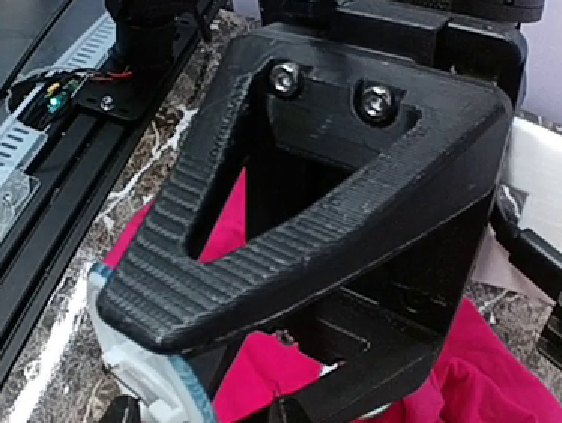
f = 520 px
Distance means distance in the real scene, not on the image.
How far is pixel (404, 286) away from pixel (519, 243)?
0.033m
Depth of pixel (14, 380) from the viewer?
0.305m
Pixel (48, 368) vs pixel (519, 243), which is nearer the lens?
pixel (519, 243)
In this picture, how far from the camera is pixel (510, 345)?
0.423m
